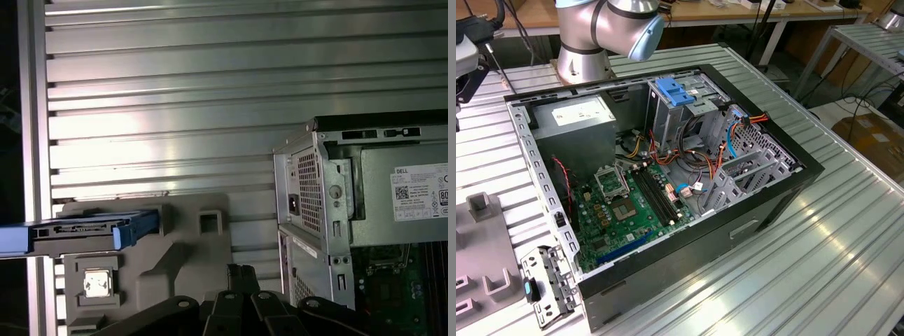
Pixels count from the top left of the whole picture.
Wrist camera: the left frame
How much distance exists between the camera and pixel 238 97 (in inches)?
14.95

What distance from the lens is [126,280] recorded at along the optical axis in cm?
35.5

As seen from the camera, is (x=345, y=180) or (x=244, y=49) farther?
(x=244, y=49)

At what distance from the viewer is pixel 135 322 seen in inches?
3.65

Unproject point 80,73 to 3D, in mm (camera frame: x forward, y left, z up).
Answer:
(377, 197, 136)

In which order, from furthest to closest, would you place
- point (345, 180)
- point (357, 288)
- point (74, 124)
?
1. point (74, 124)
2. point (357, 288)
3. point (345, 180)

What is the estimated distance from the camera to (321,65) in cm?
38.4

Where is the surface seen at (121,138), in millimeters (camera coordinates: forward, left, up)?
(374, 139, 45)

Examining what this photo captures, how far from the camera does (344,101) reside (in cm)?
38.2

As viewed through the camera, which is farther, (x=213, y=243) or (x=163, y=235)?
(x=213, y=243)

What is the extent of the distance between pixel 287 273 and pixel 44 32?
45.4 cm

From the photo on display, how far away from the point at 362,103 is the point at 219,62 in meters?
0.206

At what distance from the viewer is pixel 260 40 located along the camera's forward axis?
38.4 cm

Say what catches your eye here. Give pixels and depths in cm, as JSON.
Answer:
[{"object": "computer case", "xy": [329, 140], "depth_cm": 20.7}, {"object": "white sticker", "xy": [420, 192], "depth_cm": 21.6}, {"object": "power supply", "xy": [399, 211], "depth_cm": 21.5}]

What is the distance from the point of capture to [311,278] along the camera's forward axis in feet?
0.781

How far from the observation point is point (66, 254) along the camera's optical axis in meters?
0.214

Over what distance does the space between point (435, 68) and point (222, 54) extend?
302mm

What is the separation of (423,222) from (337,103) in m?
0.215
